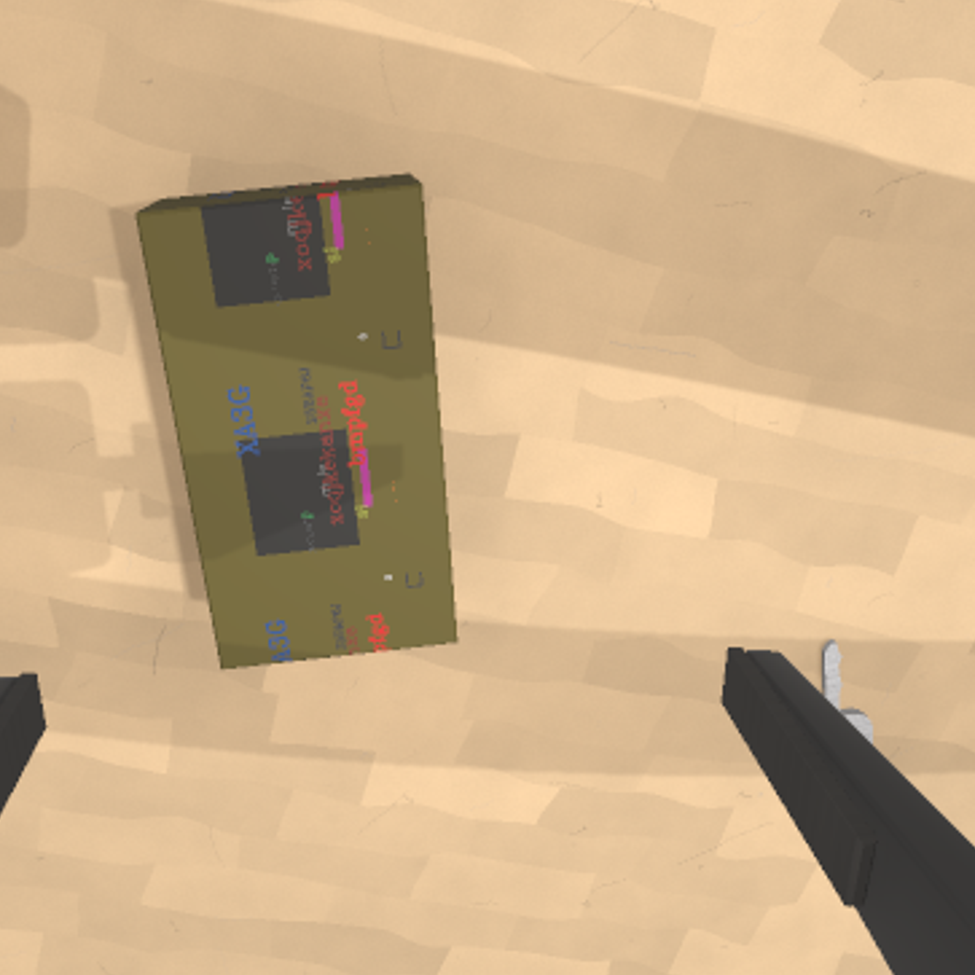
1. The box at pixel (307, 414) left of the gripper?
Yes.
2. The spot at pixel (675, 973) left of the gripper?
No.
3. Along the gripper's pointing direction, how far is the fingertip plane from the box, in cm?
10.1 centimeters.
